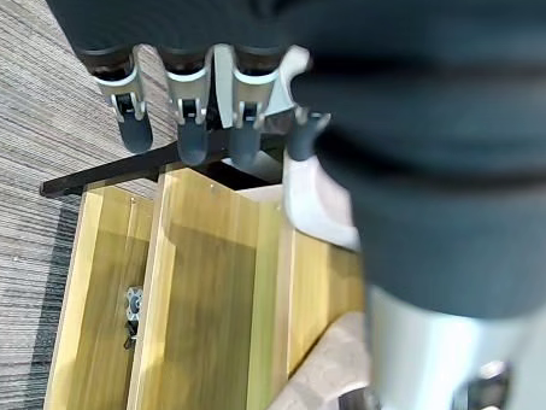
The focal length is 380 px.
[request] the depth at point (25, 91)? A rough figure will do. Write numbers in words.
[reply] sixty-one centimetres
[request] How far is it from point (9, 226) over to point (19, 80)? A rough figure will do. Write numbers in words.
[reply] twenty-four centimetres
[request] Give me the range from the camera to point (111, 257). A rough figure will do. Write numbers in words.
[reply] sixty centimetres
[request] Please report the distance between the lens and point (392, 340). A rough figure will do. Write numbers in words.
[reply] eight centimetres
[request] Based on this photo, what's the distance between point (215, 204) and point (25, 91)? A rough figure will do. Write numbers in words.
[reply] thirty-nine centimetres
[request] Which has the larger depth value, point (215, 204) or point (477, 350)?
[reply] point (215, 204)
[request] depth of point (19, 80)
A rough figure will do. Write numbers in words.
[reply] sixty centimetres
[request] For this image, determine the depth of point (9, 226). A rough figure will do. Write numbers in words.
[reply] fifty-seven centimetres
